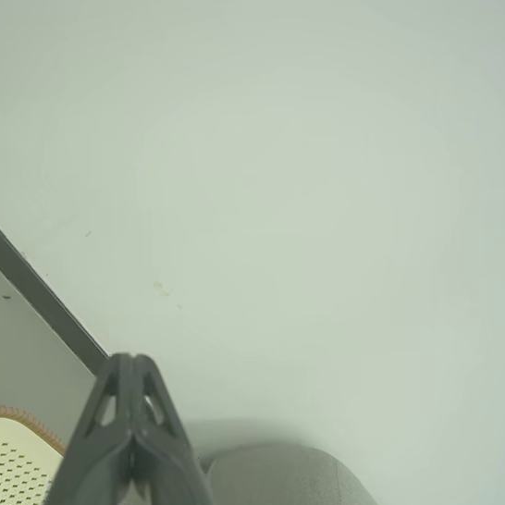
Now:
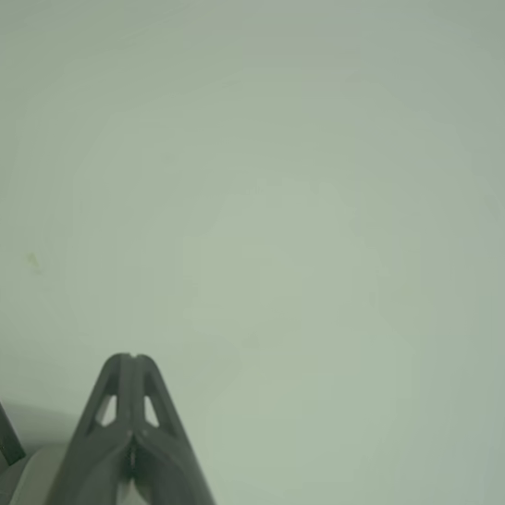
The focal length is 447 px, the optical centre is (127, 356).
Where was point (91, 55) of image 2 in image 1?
[156, 84]
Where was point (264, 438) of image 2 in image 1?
[459, 391]
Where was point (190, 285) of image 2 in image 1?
[321, 255]
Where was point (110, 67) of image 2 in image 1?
[176, 85]
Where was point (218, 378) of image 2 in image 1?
[383, 340]
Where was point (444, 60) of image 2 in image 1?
out of view
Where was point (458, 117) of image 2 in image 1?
out of view
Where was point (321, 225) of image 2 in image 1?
[448, 142]
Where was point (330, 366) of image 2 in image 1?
out of view
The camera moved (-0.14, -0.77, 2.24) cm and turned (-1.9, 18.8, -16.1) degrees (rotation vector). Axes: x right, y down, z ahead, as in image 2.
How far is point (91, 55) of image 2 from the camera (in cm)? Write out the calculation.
Same point in image 1: (156, 84)
Lens distortion: too large to triangulate
Estimated depth ≈ 46.3 cm
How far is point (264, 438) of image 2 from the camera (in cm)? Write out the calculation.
Same point in image 1: (459, 391)
Lens distortion: too large to triangulate
Estimated depth ≈ 73.4 cm
